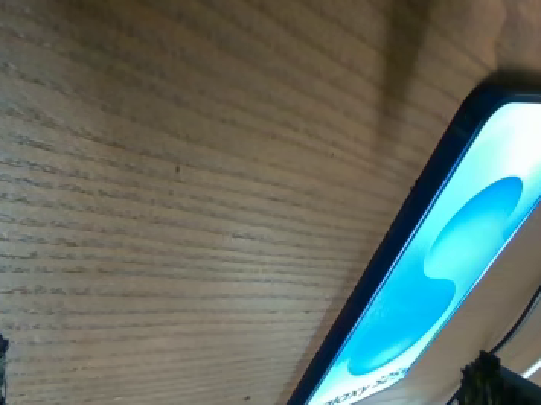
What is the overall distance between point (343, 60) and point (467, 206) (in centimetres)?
8.4

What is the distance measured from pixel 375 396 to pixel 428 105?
0.691ft

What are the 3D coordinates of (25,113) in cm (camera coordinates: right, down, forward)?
(-3.4, -1.2, 6.6)

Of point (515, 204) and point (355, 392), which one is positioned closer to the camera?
point (515, 204)

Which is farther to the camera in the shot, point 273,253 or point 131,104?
point 273,253

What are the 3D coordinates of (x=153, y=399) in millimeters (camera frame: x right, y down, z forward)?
(-34, 56, 137)

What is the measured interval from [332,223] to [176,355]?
0.181 feet

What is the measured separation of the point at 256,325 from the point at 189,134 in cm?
7.7

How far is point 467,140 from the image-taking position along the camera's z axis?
140mm

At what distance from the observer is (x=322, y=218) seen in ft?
0.429

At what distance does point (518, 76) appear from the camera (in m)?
0.147

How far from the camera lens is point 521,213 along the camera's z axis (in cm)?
19.5

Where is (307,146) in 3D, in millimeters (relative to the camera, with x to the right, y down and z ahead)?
(8, -12, 109)

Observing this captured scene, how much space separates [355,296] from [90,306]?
98 mm

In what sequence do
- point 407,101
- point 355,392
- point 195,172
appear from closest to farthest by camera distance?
1. point 195,172
2. point 407,101
3. point 355,392

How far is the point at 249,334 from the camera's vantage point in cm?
14.6

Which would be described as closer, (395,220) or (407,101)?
(407,101)

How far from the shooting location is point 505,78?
0.467 feet

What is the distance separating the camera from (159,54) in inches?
2.91

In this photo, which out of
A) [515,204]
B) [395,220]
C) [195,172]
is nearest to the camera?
[195,172]

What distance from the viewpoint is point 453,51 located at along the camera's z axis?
0.120m

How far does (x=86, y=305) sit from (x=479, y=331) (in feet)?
0.996

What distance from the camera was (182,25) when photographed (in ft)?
0.240
